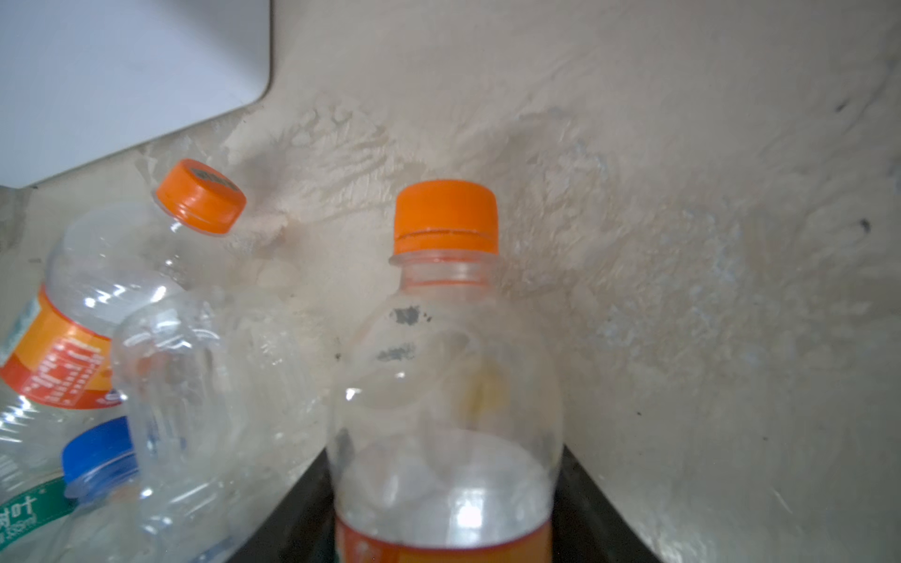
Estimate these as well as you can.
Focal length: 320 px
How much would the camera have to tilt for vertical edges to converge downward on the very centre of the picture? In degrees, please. approximately 18°
